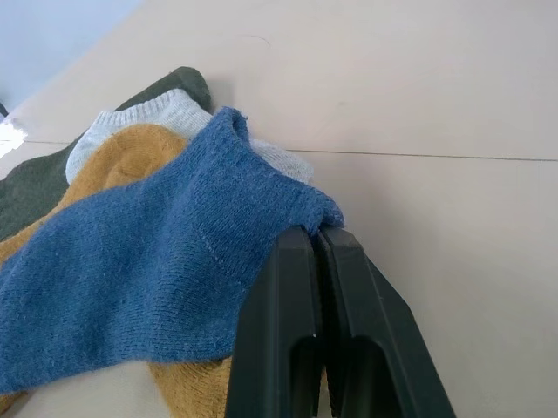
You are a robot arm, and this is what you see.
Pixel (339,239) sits 8.1 cm from the camera.
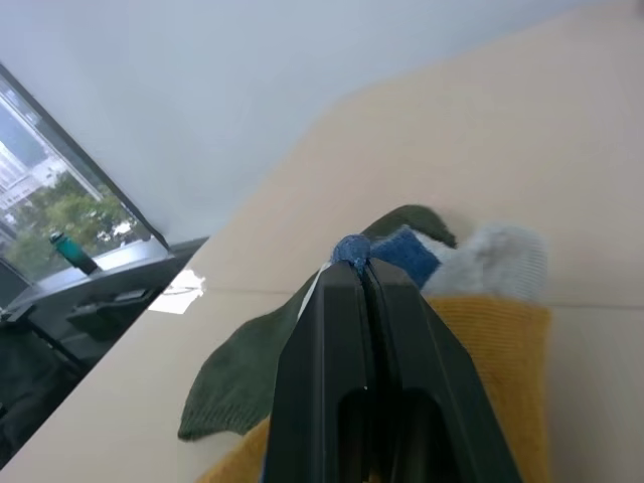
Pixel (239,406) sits 18.8 cm from the camera.
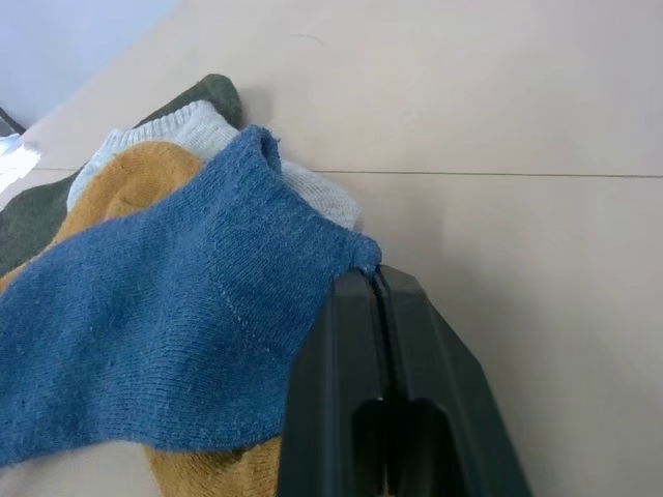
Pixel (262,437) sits 9.0 cm from the camera.
